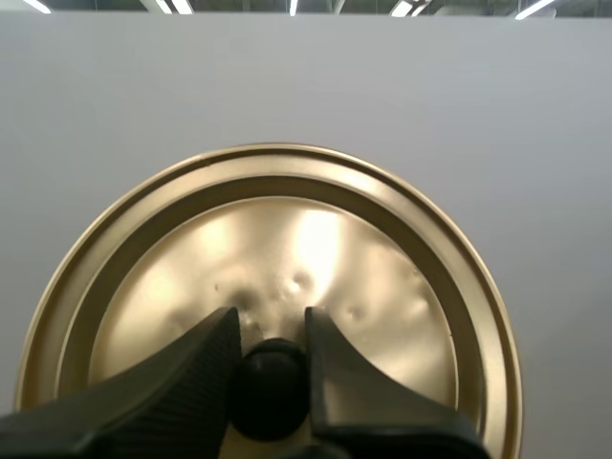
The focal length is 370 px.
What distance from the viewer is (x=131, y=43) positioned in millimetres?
383

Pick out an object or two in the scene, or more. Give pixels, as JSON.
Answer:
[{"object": "lid", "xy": [324, 238]}]

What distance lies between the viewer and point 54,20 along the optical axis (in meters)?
0.371

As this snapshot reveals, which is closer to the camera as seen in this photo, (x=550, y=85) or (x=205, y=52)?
(x=205, y=52)

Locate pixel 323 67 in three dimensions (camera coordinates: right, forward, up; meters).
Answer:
(0.012, 0.412, 0.180)

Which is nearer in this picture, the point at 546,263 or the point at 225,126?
the point at 225,126

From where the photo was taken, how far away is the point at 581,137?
0.467 meters

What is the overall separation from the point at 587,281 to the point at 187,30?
590 mm

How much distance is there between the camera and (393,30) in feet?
1.352

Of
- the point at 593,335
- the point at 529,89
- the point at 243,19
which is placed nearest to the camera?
the point at 243,19

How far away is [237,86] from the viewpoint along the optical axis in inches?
16.00

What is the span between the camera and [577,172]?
1.554ft

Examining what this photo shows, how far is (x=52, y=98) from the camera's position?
15.23 inches

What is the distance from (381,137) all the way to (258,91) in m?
0.149

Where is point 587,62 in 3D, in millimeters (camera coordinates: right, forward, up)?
(337, 452, 204)

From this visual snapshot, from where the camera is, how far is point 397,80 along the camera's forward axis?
0.426 metres

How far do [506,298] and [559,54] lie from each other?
31.0 cm

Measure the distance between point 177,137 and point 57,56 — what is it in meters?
0.139
